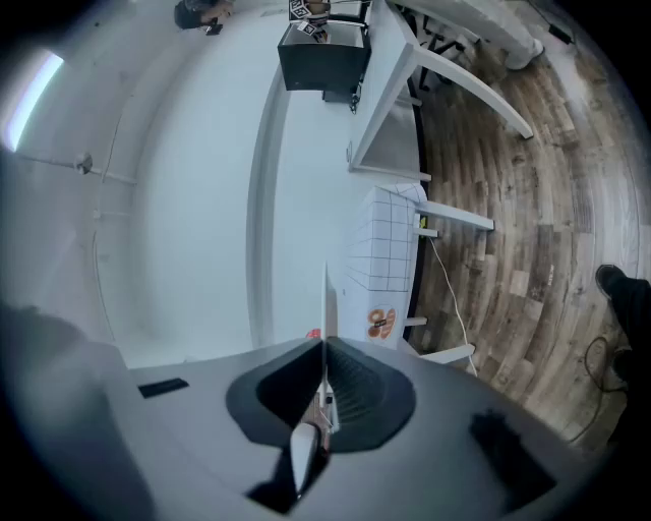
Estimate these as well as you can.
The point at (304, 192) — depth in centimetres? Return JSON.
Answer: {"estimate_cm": 110.1}
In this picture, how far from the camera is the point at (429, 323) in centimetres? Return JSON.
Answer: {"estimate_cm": 102.7}
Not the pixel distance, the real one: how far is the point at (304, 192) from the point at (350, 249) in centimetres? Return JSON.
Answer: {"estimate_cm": 58.5}
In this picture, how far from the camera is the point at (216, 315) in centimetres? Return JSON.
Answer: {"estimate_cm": 103.1}
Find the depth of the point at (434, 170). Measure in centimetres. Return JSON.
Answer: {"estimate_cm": 102.4}
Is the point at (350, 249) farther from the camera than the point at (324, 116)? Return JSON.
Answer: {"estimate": false}
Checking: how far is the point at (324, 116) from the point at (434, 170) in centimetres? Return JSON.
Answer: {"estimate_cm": 103.6}
